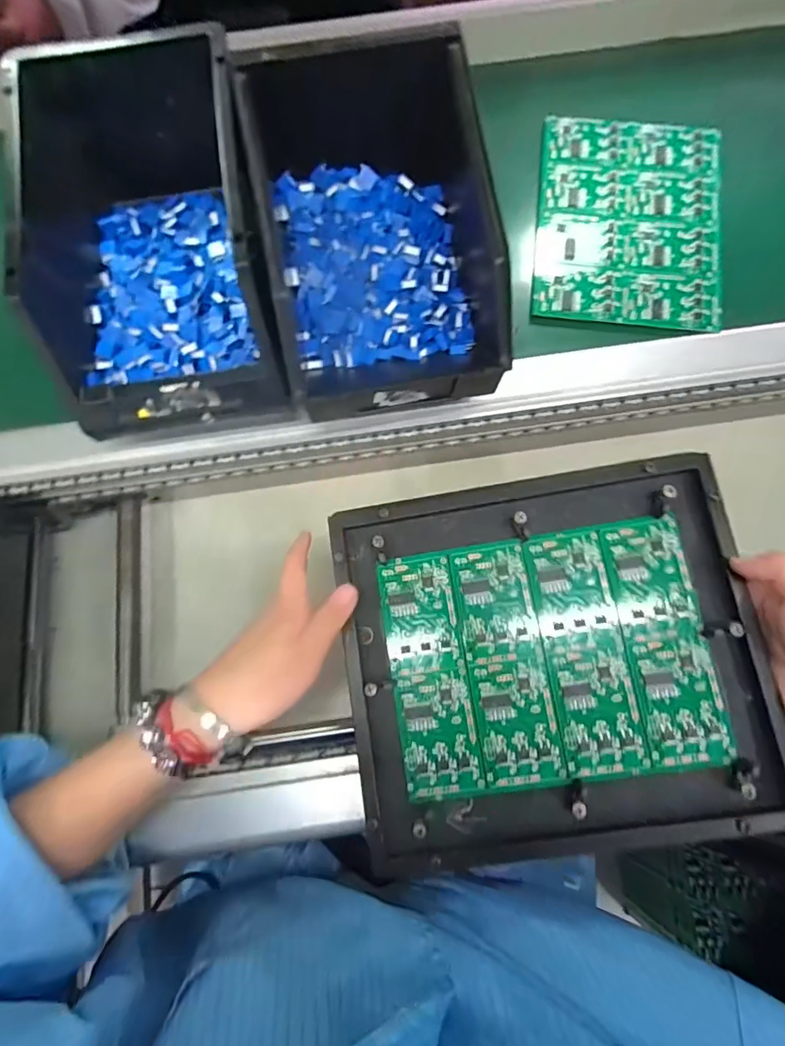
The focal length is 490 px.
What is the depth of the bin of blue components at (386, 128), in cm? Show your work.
Opposite edges: (343, 37), (414, 407)
Physical size: about 27.6 cm
Apparent size = sqrt((414 - 343)^2 + (407 - 37)^2) = 377 px
Depth = focal length * physical size / apparent size = 490 * 27.6 / 377 = 35.9 cm
